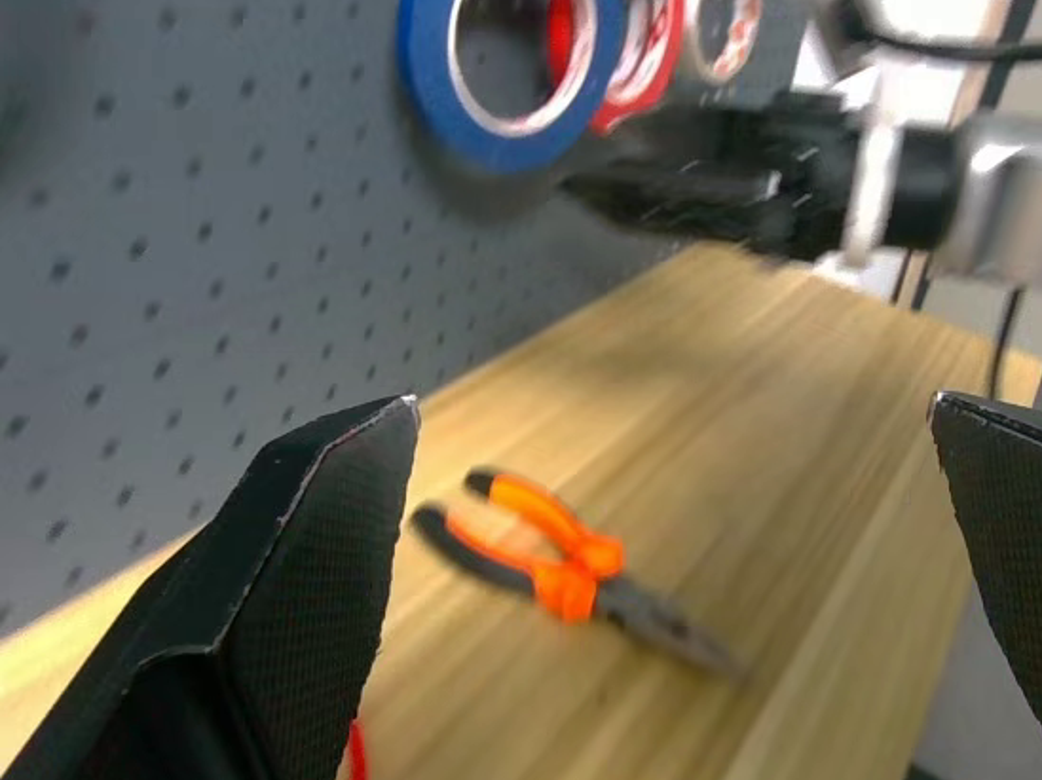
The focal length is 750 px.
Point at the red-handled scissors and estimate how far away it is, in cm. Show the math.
Pixel: (583, 585)
Opposite edges: (563, 620), (606, 535)
Size in pixels = sqrt((606 - 563)**2 + (620 - 535)**2) = 95 px
True size ~ 4.2 cm
Distance from the camera = focal length * true size / size in pixels = 750 * 4.2 / 95 = 33.2 cm
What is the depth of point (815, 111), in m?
0.27
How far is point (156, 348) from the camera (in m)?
0.28
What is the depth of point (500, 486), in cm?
35.5
